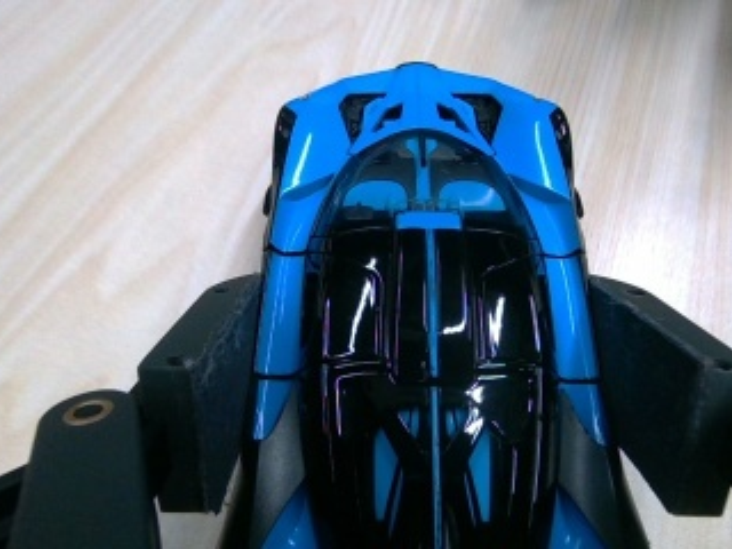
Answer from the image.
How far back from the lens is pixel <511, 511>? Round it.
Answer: About 7 centimeters
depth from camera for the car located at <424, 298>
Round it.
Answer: About 8 centimeters
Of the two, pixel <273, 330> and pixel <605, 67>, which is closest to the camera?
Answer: Pixel <273, 330>
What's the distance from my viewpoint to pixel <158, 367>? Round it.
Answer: About 6 centimeters
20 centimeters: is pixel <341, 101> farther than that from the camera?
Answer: Nope
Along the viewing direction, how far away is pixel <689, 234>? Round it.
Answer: About 13 centimeters
